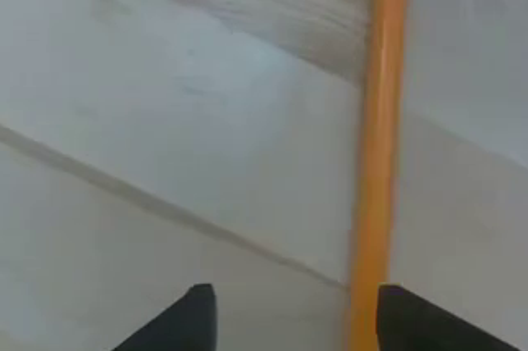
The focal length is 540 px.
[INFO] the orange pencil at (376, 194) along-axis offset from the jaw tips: 2 cm
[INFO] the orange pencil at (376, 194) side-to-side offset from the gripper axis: Right by 2 cm
